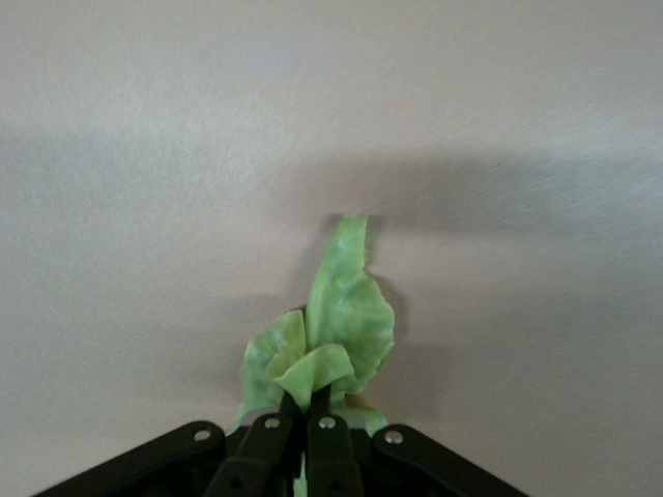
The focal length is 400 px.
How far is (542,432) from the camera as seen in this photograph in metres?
0.171

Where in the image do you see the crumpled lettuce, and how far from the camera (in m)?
(342, 312), 0.153 m

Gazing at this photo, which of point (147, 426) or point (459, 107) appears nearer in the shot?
point (459, 107)

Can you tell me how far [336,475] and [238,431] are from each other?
47 millimetres

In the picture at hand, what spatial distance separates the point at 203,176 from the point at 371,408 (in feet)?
0.381

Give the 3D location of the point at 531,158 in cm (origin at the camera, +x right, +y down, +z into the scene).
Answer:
(7.4, -3.5, 15.0)

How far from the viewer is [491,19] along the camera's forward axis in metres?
0.141

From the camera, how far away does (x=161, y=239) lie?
0.163 m

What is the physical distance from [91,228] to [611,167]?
0.673 ft

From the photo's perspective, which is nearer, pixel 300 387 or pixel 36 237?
pixel 300 387

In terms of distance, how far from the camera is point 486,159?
151mm

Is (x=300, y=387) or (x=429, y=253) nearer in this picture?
(x=300, y=387)

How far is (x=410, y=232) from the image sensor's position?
0.157 m

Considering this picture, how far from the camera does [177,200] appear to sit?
0.524 ft

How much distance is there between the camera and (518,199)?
0.153 meters

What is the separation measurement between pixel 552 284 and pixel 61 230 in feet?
0.659

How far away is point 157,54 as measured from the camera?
0.489 ft

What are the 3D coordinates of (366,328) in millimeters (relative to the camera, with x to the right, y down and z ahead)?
(12, 29, 154)
